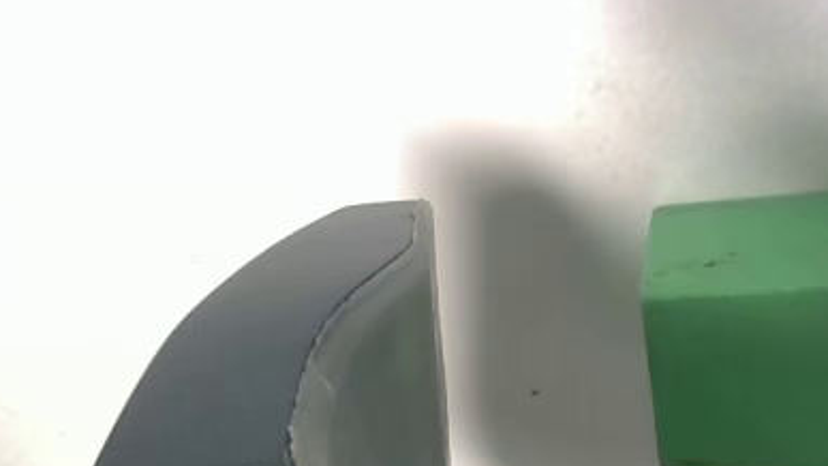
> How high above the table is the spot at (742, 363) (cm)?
3.6
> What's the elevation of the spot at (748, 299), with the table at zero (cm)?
3.6
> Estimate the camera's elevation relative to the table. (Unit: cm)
17.1
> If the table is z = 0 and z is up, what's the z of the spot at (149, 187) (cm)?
0.0
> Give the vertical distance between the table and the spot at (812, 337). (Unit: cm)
3.6
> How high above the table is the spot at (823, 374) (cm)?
3.6
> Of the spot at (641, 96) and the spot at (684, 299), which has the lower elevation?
spot at (641, 96)
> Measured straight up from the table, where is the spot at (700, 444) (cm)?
3.7
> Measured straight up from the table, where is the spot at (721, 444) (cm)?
3.7
